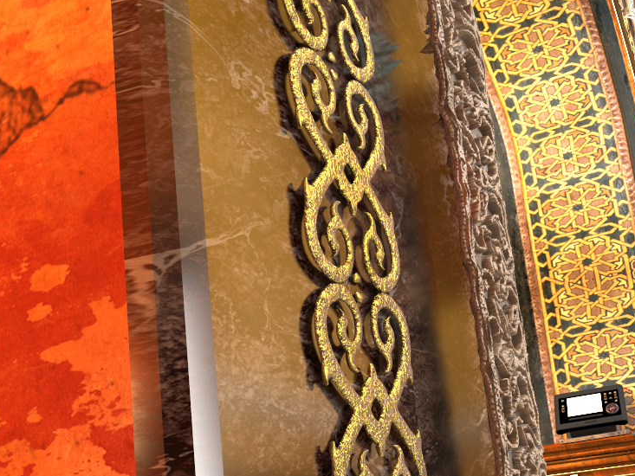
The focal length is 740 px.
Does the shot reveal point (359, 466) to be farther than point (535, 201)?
No

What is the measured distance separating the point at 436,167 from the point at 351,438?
639 millimetres

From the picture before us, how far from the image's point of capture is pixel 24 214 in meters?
0.91

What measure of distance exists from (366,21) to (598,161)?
4.04 metres

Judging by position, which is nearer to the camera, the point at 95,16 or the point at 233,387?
the point at 233,387

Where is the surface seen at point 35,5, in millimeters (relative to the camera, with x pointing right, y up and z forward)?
(-323, 267, 960)

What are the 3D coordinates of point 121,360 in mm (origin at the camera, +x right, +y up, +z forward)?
(-189, -124, 782)

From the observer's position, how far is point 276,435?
837mm

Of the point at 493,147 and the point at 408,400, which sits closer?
the point at 408,400

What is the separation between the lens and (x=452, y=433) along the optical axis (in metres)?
1.20

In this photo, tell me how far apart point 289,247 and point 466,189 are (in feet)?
1.34

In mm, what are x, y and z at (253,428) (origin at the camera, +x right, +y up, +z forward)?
(-64, -205, 809)

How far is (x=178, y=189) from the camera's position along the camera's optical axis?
82 centimetres

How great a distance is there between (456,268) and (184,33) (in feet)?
2.28

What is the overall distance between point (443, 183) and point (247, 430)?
75cm

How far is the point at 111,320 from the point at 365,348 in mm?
368

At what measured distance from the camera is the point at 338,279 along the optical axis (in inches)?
39.3

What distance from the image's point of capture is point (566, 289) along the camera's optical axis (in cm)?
483

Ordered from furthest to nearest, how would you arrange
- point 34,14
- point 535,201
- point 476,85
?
point 535,201 > point 476,85 > point 34,14

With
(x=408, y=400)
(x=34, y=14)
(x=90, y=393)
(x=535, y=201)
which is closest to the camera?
(x=90, y=393)

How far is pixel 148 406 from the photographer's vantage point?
0.76 metres

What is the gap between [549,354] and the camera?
15.8 ft

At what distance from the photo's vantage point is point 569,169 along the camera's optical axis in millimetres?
4980
